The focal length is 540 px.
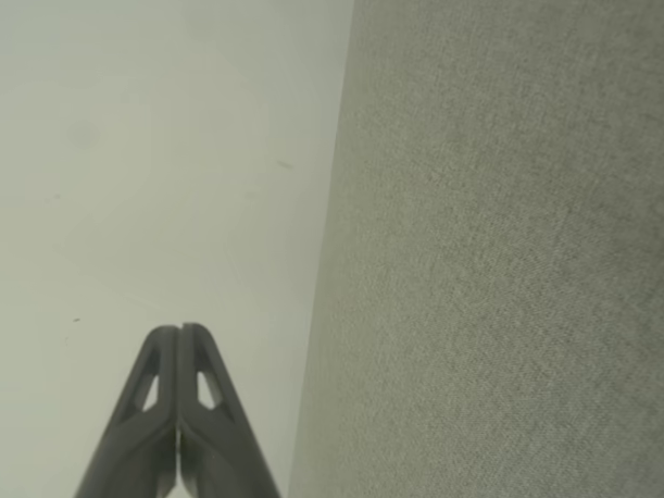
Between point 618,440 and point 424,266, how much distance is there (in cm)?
12.5

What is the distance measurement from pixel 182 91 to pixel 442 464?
0.362 metres

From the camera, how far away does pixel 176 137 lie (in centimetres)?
47.1

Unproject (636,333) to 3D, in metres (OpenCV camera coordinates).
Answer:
(0.084, 0.025, 0.170)

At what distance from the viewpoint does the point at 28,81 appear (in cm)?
41.6

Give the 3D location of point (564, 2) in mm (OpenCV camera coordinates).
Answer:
(71, -76, 199)

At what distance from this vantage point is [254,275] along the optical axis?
21.50 inches

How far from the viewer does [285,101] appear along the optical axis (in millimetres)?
505

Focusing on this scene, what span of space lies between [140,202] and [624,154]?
0.392 metres

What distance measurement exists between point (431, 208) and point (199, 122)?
0.273 m

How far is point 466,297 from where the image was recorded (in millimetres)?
246

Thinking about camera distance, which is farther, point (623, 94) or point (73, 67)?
point (73, 67)

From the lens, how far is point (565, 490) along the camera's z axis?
0.623ft

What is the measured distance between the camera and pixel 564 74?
19.8cm

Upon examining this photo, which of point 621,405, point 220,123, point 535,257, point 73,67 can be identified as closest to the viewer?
point 621,405

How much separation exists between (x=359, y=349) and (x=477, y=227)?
154 millimetres

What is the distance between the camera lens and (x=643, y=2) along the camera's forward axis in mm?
171

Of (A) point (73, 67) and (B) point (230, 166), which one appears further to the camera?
(B) point (230, 166)

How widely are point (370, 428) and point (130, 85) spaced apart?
335 millimetres

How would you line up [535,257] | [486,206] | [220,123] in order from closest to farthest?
1. [535,257]
2. [486,206]
3. [220,123]

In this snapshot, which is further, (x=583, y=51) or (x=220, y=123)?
(x=220, y=123)

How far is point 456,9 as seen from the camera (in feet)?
0.852

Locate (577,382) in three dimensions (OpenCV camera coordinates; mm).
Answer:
(77, 44, 188)
